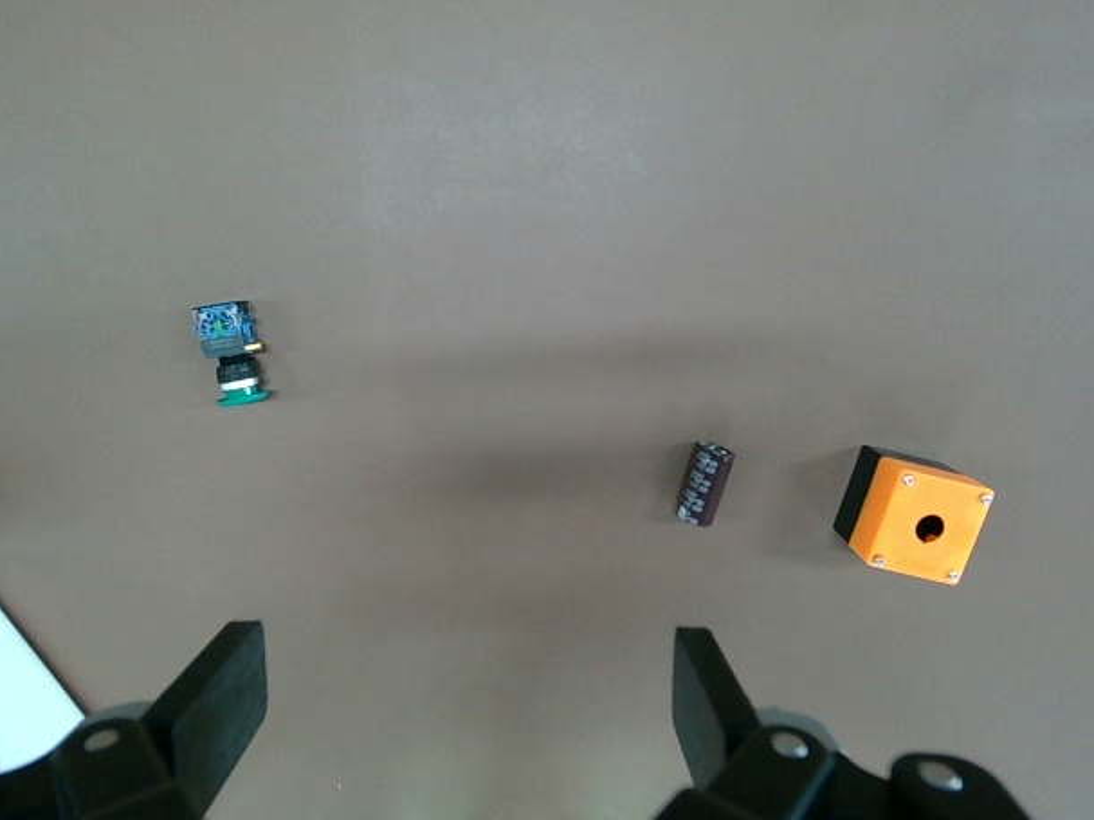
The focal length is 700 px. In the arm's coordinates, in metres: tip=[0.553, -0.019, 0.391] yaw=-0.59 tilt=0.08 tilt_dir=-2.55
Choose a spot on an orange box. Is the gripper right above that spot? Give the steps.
Orange box: at (911, 514)
Where the gripper would land: (517, 372)
Gap right in the picture ≈ 0.286 m
Gap up in the picture ≈ -0.098 m
Picture right, in the arm's axes = (cos(yaw), sin(yaw)) = (cos(-0.59), sin(-0.59)) = (0.831, -0.556)
Picture up, in the arm's axes = (-sin(yaw), cos(yaw)) = (0.556, 0.831)
Move = gap right · picture right + gap up · picture up = 0.286 · (0.831, -0.556) + (-0.098) · (0.556, 0.831) = (0.183, -0.240) m
Target = tip + move = (0.553, -0.019) + (0.183, -0.240) = (0.736, -0.259) m
Distance to move = √(0.183² + (-0.240)²) = 0.302 m
Lined up (within 0.02 m)? 0.302 ≥ 0.02, so no
